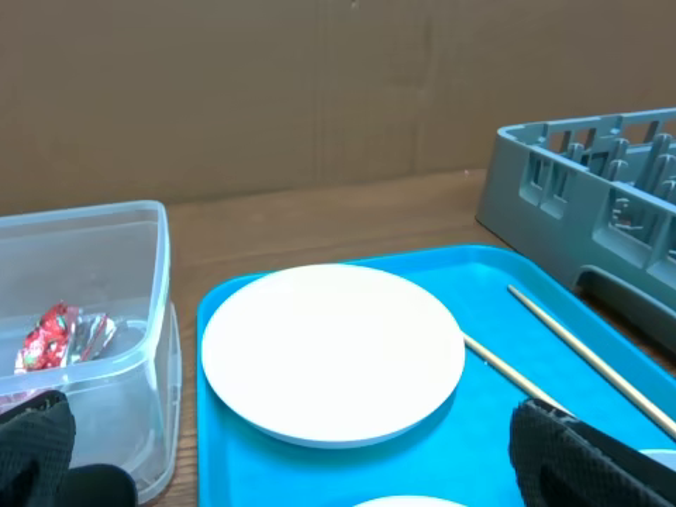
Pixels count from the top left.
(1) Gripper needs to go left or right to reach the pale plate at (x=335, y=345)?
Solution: right
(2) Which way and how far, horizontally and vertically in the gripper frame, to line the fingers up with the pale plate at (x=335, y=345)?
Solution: 1.2 in right, 5.5 in down
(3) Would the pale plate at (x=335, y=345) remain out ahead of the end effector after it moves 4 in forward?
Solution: yes
